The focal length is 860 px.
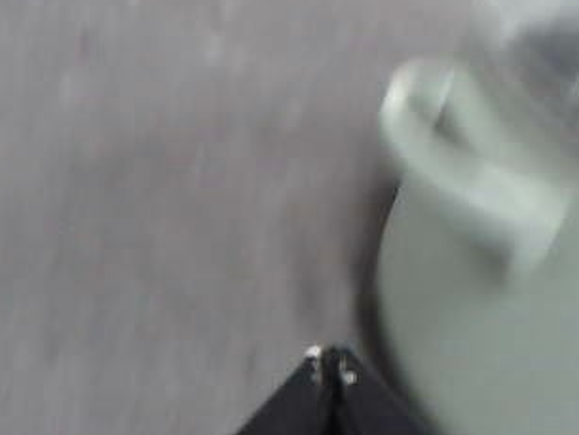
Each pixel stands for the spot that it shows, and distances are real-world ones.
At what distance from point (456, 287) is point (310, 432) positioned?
0.174 metres

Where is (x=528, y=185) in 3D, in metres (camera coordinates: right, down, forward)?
(0.068, -0.009, 0.241)

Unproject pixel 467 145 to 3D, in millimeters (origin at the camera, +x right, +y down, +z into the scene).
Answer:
(56, -23, 265)

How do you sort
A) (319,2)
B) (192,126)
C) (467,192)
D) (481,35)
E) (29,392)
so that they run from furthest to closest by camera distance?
(319,2), (192,126), (29,392), (481,35), (467,192)

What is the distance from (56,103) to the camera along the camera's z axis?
18.05 inches

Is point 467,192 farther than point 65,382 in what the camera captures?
No

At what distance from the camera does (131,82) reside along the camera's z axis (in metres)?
0.495

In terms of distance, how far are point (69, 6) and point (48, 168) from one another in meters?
0.189

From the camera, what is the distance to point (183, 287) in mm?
361

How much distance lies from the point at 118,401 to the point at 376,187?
200mm

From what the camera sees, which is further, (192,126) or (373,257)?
(192,126)

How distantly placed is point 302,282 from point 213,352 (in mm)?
62

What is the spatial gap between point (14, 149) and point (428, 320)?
22.8 centimetres

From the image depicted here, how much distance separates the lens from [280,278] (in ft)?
1.240

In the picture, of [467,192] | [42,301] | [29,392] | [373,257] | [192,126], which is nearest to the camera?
[467,192]

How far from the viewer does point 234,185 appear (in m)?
0.429

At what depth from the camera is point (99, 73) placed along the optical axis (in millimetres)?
496

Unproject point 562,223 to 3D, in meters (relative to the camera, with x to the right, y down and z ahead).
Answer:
(0.075, 0.002, 0.233)

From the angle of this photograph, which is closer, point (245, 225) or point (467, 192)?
point (467, 192)

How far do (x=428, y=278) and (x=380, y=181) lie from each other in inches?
7.04

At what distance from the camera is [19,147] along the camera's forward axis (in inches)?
16.48

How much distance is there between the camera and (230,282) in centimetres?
36.9

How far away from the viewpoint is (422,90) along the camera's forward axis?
278 mm
